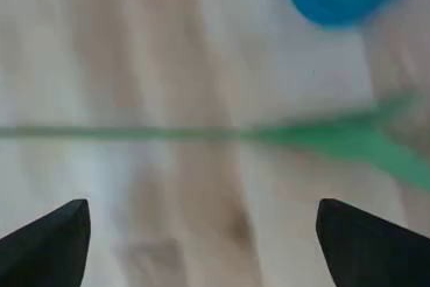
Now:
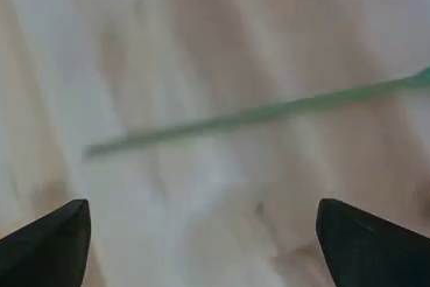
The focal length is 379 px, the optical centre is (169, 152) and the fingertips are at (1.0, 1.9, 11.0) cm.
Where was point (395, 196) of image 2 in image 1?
[215, 217]
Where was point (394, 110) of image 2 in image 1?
[230, 152]
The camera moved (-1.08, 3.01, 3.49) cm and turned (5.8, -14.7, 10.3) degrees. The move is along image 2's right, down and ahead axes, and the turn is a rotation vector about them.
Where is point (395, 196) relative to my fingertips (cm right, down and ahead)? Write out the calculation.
Match in image 1: (215, 217)
Lens distortion: small
Without the rotation = (215, 217) rotated by (-5.8, 14.7, -10.3) degrees = (337, 244)
Parallax in x = 337 - 395 = -58 px
Pixels from centre = 337 - 169 = 168 px
Depth = (focal length × move right - pixels from centre × move ahead) / parallax = (379 × (-1.08) - 168 × 3.49) / (-58) = (-409.32 - 586.32) / (-58) = -995.64 / (-58) = 17.2 cm
Right of the camera = (x - centre x) × depth / focal length = (395 - 169) × 17.2 / 379 = 10.3 cm
Down from the camera = (y - centre y) × depth / focal length = (196 - 152) × 17.2 / 379 = 2.0 cm
From the fingertips = (right, down, depth) - fingertips = (10.3, 2.0, 17.2) - (1.0, 1.9, 11.0) = (9.3, 0.1, 6.2) cm
Between the fingers? no
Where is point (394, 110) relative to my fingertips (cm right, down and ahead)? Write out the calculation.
Match in image 1: (230, 152)
Lens distortion: small
Without the rotation = (230, 152) rotated by (-5.8, 14.7, -10.3) degrees = (339, 171)
Parallax in y = 171 - 110 = 61 px
Pixels from centre = 171 - 152 = 19 px
Depth = (focal length × move down - pixels from centre × move ahead) / parallax = (379 × 3.01 - 19 × 3.49) / 61 = (1140.79 - 66.31) / 61 = 1074.48 / 61 = 17.6 cm
Right of the camera = (x - centre x) × depth / focal length = (394 - 169) × 17.6 / 379 = 10.4 cm
Down from the camera = (y - centre y) × depth / focal length = (110 - 152) × 17.6 / 379 = -2.0 cm
From the fingertips = (right, down, depth) - fingertips = (10.4, -2.0, 17.6) - (1.0, 1.9, 11.0) = (9.4, -3.9, 6.6) cm
Between the fingers? no
